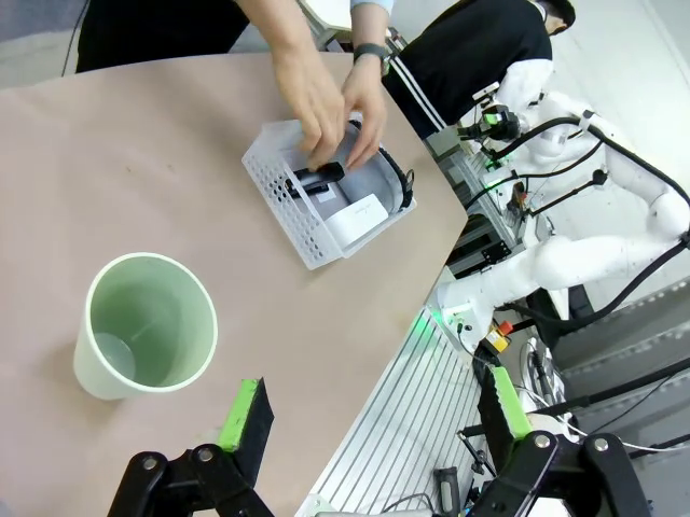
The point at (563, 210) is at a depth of 283.2 centimeters.
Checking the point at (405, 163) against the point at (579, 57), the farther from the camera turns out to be the point at (579, 57).
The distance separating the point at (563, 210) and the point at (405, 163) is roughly 249.5 centimeters.
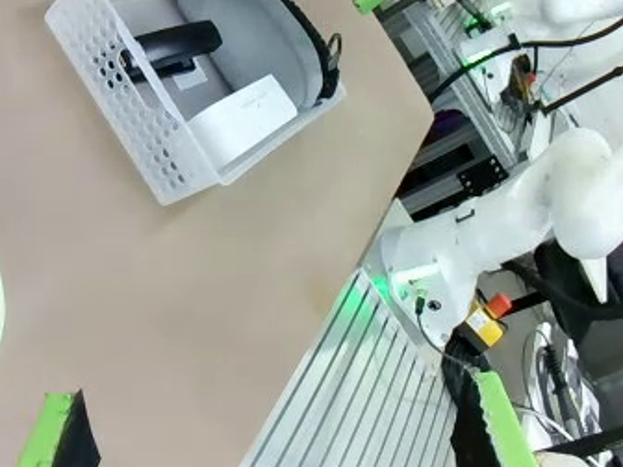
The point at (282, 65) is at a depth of 65.6 centimeters.
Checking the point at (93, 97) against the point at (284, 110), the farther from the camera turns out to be the point at (284, 110).
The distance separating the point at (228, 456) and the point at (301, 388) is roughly 32.4 centimeters.
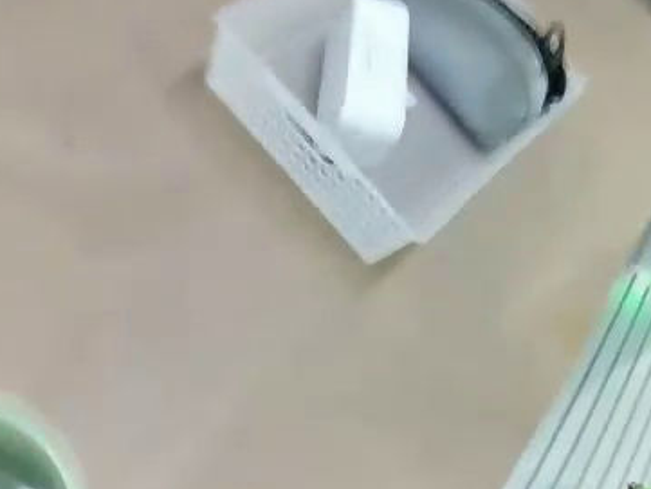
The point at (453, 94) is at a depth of 57.3 centimeters.
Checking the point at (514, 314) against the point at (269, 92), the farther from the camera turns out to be the point at (514, 314).
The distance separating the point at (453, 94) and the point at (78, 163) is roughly 32.7 centimeters.
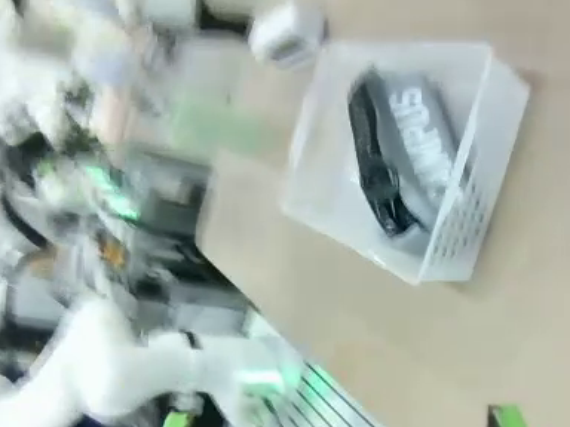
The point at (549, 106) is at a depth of 43.8 centimeters.
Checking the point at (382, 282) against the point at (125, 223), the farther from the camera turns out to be the point at (125, 223).
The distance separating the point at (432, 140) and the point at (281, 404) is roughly 65.2 centimeters.
